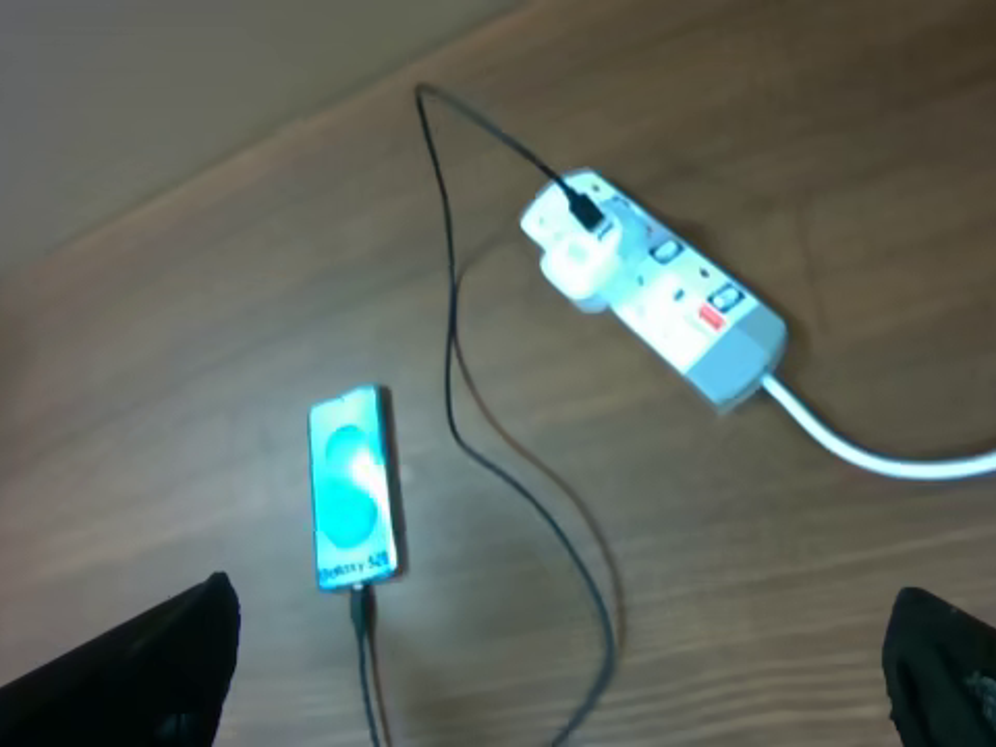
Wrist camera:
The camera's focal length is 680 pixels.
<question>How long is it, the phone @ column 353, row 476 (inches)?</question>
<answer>around 5.7 inches</answer>
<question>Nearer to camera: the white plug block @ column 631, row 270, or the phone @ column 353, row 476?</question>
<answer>the white plug block</answer>
